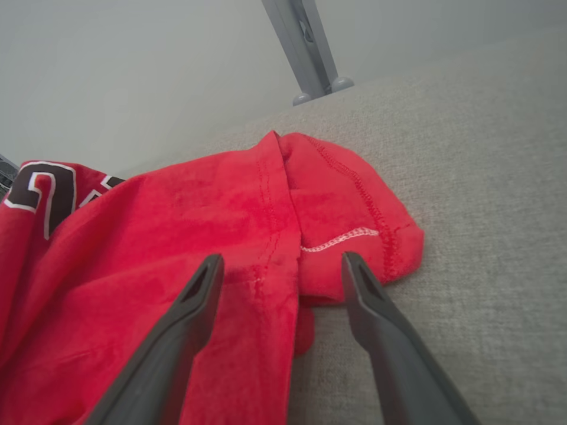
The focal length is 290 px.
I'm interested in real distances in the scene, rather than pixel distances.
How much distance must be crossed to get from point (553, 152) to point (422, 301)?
0.087 m

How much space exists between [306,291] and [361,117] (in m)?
0.136

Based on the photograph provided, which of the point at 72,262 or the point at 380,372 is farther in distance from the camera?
the point at 72,262

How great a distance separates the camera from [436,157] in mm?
150

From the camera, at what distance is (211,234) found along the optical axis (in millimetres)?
160

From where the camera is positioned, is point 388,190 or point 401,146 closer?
point 388,190

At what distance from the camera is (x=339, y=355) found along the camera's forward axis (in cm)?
10.7

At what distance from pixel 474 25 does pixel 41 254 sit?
55.4cm

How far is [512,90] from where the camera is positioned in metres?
0.160

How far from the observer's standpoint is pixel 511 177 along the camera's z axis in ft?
0.409

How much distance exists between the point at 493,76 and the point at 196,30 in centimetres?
47.1

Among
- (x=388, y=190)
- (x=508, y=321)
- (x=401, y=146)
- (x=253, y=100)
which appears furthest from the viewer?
(x=253, y=100)

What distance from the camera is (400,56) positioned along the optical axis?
1.551ft

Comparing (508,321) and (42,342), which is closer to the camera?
(508,321)

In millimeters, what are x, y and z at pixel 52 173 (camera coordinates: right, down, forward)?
(-139, -23, 174)

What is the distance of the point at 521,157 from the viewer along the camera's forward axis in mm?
129

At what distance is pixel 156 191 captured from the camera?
0.183 metres

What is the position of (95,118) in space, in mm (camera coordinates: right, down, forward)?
(-430, -215, 675)

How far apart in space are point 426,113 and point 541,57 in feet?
0.231

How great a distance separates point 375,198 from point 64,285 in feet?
0.575

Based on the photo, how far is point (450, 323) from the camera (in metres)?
0.099

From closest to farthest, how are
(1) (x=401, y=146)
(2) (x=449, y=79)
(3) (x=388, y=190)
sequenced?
(3) (x=388, y=190)
(1) (x=401, y=146)
(2) (x=449, y=79)

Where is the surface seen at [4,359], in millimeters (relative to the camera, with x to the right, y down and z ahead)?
(-136, 71, 130)
